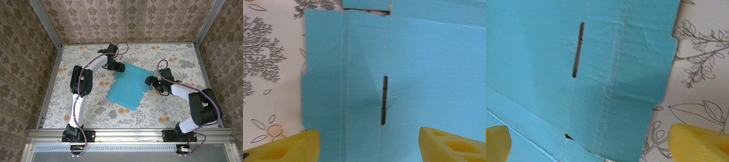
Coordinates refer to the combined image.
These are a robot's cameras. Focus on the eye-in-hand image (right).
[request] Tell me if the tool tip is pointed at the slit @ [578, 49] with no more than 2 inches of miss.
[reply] yep
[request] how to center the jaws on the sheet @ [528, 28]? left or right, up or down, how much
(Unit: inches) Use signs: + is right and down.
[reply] [-2.1, -1.1]
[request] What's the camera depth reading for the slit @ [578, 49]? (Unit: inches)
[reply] 5.5
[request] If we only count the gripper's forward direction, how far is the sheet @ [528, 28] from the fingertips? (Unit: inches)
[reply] 3.7
